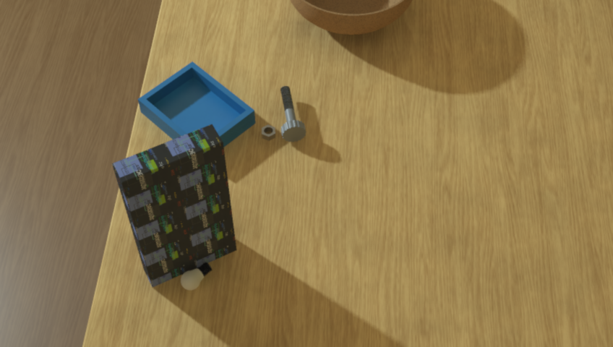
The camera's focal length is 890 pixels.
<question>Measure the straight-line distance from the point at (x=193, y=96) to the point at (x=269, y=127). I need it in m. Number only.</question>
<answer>0.11</answer>
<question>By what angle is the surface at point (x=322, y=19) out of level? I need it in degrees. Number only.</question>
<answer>82</answer>
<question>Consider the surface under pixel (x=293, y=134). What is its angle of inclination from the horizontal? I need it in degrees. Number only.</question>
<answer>90</answer>
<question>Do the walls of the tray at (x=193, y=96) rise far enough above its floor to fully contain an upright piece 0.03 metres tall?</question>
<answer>No.</answer>
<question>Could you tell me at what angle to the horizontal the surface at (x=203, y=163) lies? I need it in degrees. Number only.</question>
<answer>90</answer>
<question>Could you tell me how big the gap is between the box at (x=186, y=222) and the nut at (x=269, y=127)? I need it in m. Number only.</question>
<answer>0.14</answer>
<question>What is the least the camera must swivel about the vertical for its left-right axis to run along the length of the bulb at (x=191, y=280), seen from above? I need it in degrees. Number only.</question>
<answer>43</answer>
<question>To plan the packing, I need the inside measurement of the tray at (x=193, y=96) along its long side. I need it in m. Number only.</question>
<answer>0.10</answer>
